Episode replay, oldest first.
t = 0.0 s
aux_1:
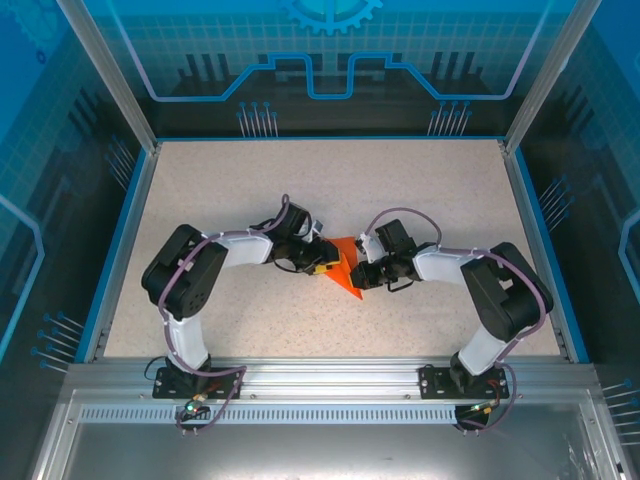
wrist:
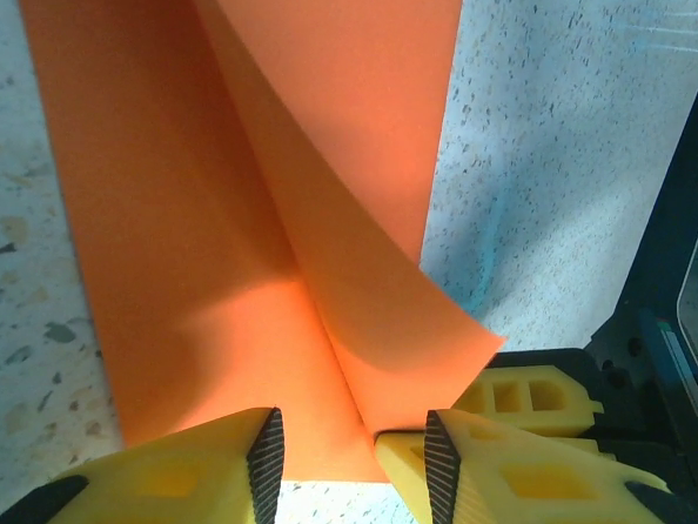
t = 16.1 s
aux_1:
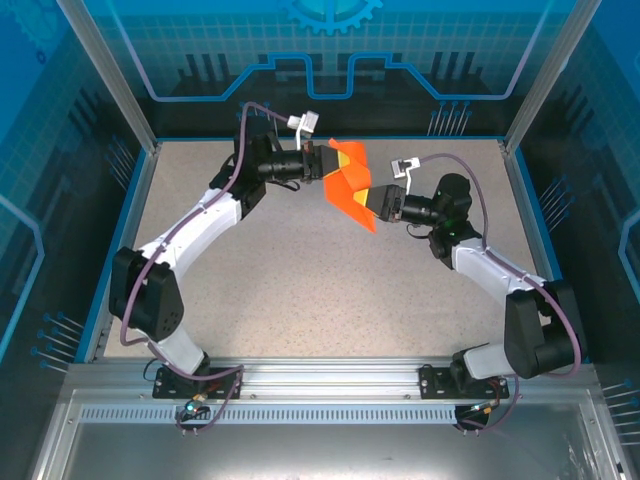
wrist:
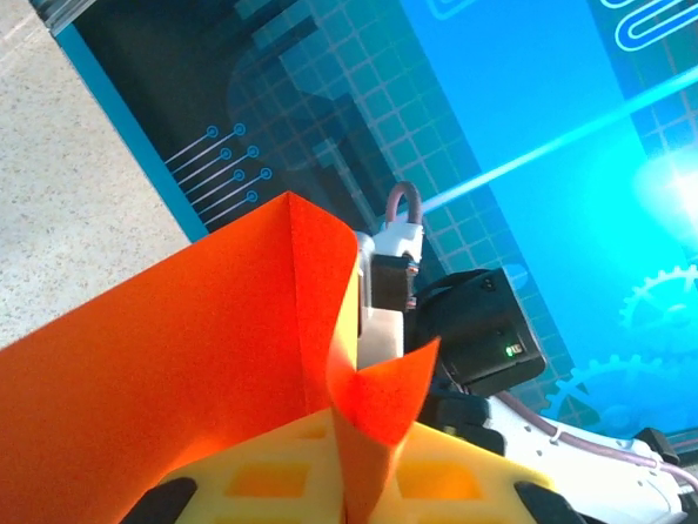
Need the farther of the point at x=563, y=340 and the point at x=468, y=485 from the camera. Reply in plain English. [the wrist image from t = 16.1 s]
The point at x=563, y=340 is deeper.
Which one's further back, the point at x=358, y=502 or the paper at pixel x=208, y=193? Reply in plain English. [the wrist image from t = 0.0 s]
Farther: the point at x=358, y=502
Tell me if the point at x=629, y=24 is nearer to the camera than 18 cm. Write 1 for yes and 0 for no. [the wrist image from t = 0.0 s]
0
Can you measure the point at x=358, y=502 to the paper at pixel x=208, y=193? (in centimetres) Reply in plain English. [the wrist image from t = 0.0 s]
Best guess: 15.0 cm.
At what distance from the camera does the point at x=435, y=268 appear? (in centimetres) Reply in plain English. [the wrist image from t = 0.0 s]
Roughly 16.1 cm.
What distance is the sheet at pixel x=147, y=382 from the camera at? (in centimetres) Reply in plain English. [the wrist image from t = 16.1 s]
Somewhere near 11.4 cm.
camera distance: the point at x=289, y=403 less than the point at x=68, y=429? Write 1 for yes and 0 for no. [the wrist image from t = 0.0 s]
0
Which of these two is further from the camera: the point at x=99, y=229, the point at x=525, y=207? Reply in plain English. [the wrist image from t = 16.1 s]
It would be the point at x=525, y=207.
